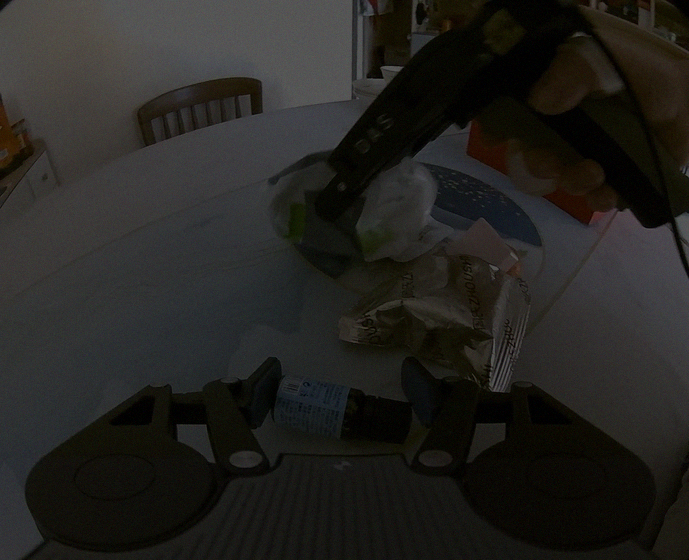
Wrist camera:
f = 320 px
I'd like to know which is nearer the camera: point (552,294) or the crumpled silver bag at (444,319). the crumpled silver bag at (444,319)
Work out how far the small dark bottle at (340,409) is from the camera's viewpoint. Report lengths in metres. 0.124 meters
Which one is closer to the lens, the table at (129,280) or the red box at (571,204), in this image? the table
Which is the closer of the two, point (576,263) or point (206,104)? point (576,263)
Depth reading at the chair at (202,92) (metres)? 0.899 meters
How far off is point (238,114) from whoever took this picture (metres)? 1.019 meters
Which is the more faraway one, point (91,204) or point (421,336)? point (91,204)
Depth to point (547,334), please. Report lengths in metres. 0.188 meters
